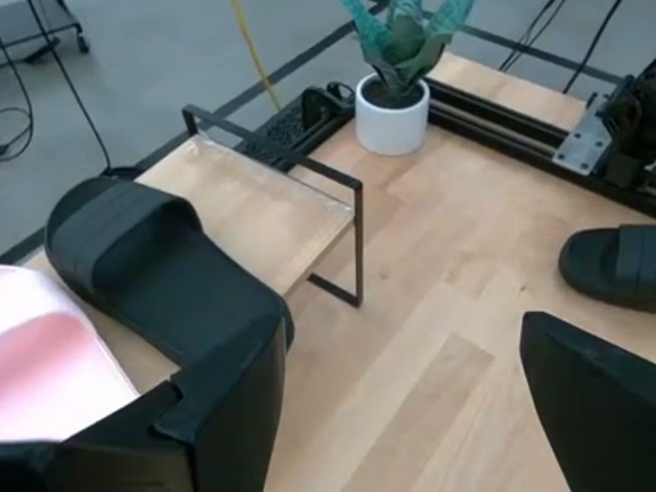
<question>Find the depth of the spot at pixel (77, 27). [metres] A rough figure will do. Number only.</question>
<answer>2.56</answer>
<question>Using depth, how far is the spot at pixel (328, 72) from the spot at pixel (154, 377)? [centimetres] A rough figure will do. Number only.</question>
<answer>223</answer>
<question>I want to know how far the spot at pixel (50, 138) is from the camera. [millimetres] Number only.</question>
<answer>2176</answer>
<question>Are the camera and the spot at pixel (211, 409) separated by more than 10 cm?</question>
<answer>no</answer>
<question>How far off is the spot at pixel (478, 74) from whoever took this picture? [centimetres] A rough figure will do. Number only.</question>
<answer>83</answer>
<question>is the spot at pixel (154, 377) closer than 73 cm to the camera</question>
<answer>yes</answer>
